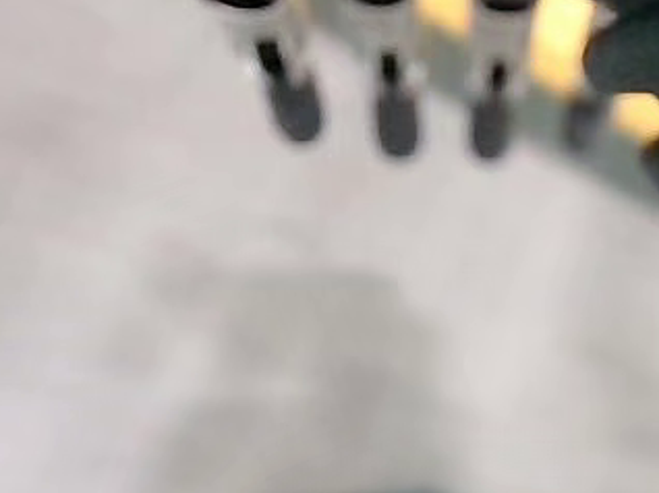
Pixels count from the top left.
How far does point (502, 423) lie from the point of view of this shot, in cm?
In camera coordinates, point (502, 423) has a depth of 54.7 centimetres.
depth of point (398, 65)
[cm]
Point (398, 65) has a depth from the camera of 16.8 centimetres.
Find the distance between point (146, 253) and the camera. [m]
From the viewpoint of this photo, point (146, 253) is 0.602 metres away.
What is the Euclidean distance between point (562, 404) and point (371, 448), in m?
The real-world distance between point (562, 404) and point (371, 448) is approximately 0.179 metres.
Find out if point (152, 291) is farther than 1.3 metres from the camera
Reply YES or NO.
NO
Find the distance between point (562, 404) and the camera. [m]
The distance between the lens and point (562, 404) is 0.552 metres.
